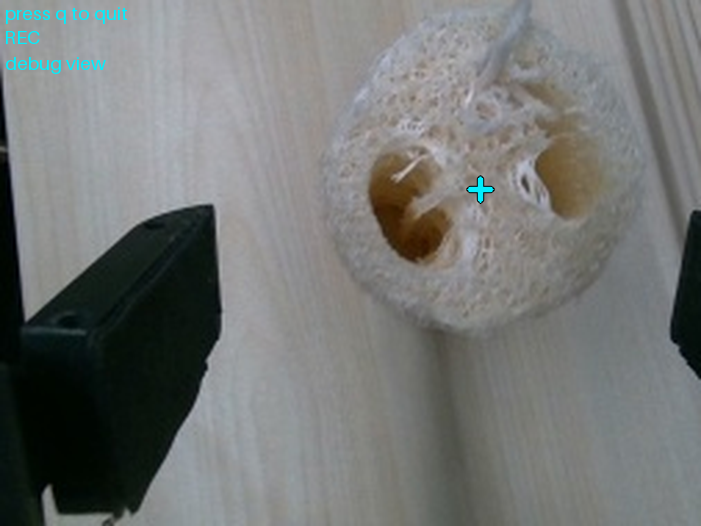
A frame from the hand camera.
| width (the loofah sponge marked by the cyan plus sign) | 59mm. |
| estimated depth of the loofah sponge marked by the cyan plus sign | 111mm. |
